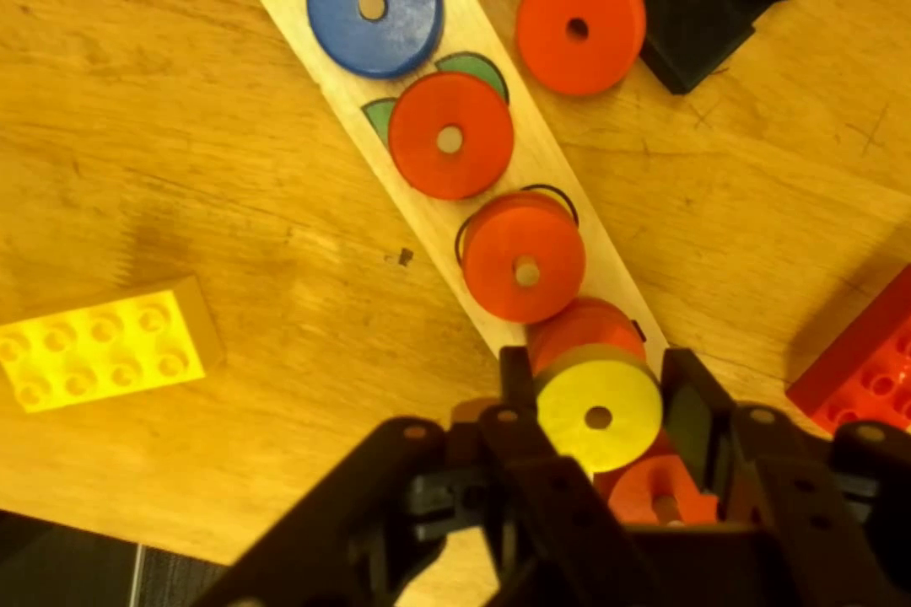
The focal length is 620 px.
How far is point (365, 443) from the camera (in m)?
0.115
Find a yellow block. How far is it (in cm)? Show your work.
Position in the image: (105, 346)
Edges: (94, 304), (118, 395)
Size in pixels = √((118 - 94)² + (395 - 304)²) = 94 px
Real size ≈ 3.1 cm
Depth = focal length · real size / size in pixels = 620 · 3.1 / 94 = 20.4 cm
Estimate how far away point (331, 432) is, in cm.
23.7
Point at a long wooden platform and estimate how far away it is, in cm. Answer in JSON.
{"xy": [530, 143], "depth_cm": 19.2}
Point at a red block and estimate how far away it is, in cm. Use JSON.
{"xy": [897, 354], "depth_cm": 20.7}
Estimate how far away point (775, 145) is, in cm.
20.4
